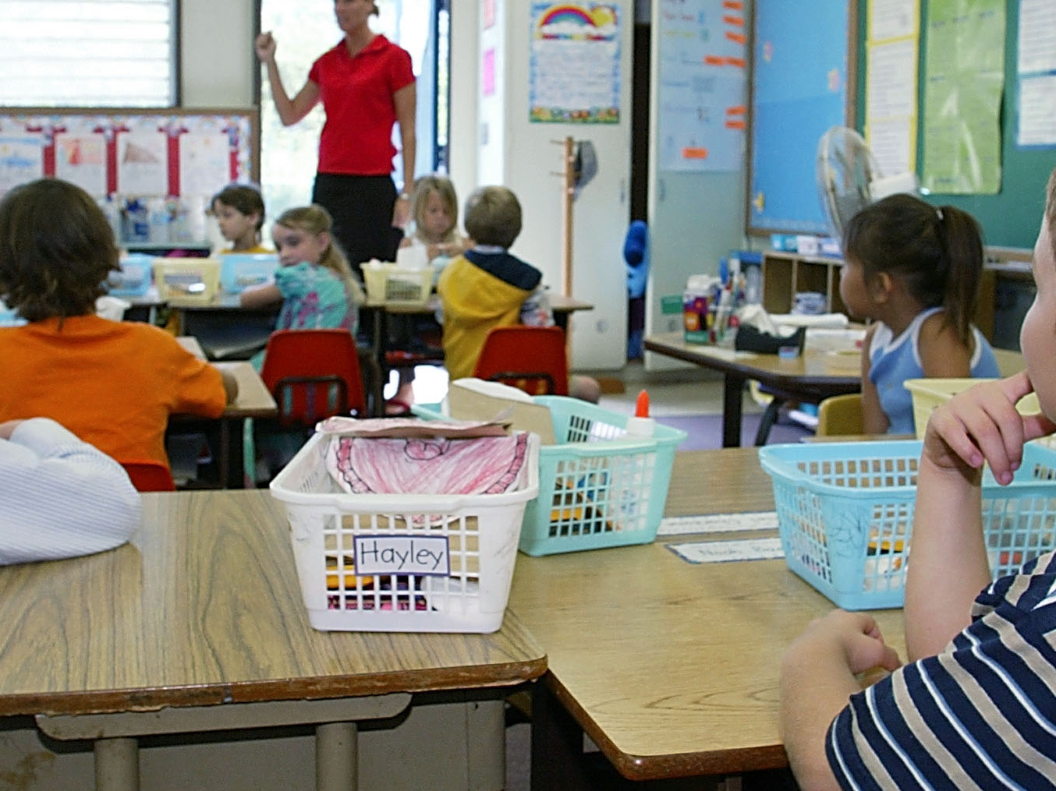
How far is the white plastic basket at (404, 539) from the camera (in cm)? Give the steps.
Edge pixels: (270, 491), (537, 491)
Real size ~ 23.1 cm
Size in the image = 537 - 270 = 267 px
Focal length ~ 1370 px
Depth = focal length * real size / size in the image = 1370 * 23.1 / 267 = 118.5 cm
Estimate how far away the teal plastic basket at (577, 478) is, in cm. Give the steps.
Edge pixels: (451, 383), (654, 538)
Real size ~ 29.0 cm
Size in the image = sqrt((654 - 451)**2 + (538 - 383)**2) = 255 px
Depth = focal length * real size / size in the image = 1370 * 29.0 / 255 = 155.8 cm
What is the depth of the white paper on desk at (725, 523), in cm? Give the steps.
Edge pixels: (658, 528), (778, 518)
Real size ~ 15.0 cm
Size in the image = sqrt((778 - 658)**2 + (528 - 518)**2) = 120 px
Depth = focal length * real size / size in the image = 1370 * 15.0 / 120 = 171.2 cm
